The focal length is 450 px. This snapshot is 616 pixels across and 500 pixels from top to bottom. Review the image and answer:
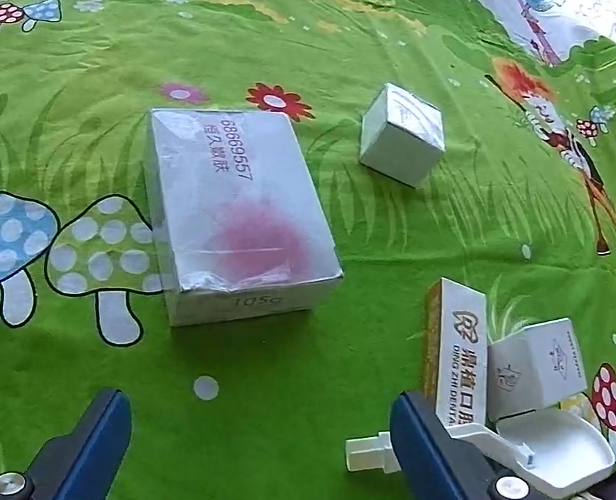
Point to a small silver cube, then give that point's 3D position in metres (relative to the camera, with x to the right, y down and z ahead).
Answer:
[402, 133], at (0.053, -0.064, 0.240)

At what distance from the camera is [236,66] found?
0.27 m

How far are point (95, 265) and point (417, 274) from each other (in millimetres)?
161

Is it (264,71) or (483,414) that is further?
(264,71)

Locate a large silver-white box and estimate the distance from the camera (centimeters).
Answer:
(237, 209), 16.9 centimeters

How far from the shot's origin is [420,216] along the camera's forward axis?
0.26 meters

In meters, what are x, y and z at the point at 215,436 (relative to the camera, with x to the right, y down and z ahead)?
(-0.034, 0.071, 0.158)

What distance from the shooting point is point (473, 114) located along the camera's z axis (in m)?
0.36

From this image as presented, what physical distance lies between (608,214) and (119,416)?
46.9 cm

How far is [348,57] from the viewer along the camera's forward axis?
12.67 inches

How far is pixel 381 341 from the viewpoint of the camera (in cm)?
20.9

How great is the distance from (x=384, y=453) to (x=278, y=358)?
0.195ft

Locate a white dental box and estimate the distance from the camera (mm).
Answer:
[457, 347], 205 mm

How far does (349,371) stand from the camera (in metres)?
0.20

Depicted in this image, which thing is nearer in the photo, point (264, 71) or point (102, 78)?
point (102, 78)

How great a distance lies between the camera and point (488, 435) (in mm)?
171

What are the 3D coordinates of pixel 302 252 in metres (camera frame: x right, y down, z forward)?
(-0.002, 0.001, 0.173)

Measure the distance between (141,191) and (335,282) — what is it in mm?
97

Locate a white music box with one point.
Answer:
(541,366)

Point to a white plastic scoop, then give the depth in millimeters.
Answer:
(552, 450), 177 millimeters

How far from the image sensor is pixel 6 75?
0.20m

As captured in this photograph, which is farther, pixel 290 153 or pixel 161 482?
pixel 290 153
